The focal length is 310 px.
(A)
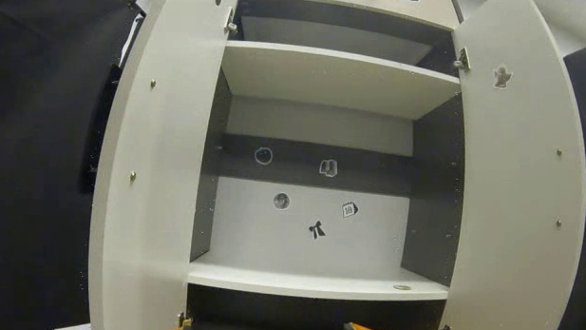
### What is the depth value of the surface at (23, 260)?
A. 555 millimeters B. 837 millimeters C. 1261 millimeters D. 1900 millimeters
A

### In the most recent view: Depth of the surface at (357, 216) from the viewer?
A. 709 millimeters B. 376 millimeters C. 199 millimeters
A

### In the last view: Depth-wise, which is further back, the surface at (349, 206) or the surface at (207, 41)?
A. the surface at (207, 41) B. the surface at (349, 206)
B

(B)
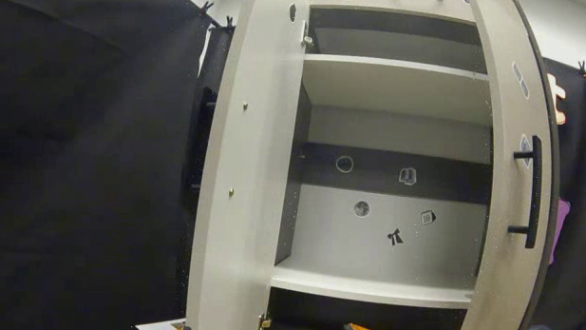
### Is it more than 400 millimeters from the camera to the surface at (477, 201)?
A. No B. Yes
B

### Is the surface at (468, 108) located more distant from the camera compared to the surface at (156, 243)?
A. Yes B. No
B

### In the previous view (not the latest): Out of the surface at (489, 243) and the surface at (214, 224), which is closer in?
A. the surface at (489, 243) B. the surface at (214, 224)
A

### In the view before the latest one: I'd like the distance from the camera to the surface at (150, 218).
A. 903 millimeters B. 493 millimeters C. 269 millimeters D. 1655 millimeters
C

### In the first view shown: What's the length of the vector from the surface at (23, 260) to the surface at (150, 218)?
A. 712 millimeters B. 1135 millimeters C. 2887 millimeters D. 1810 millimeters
A

